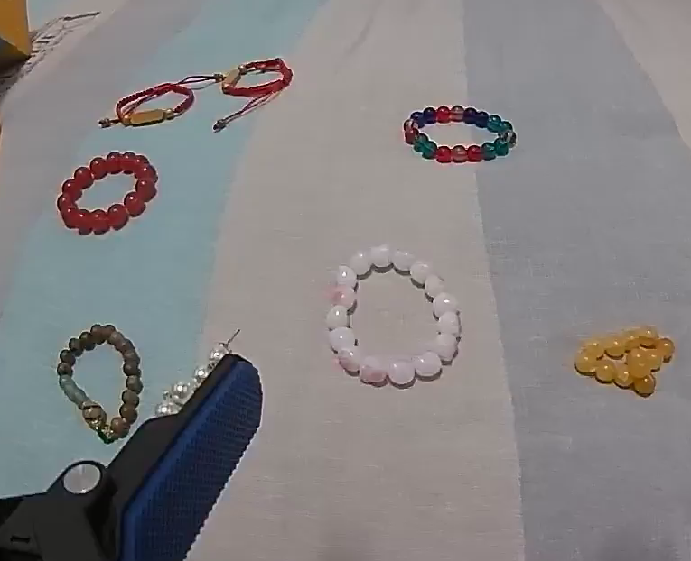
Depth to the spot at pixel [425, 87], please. Maybe 38.8 centimeters.
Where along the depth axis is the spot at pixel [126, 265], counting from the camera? Around 31.3 centimeters.
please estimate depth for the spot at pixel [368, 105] 38.1 centimeters.
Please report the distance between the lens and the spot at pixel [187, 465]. The depth is 8.6 centimeters.
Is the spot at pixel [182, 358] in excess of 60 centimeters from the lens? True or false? false
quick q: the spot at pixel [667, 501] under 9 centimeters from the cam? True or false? false
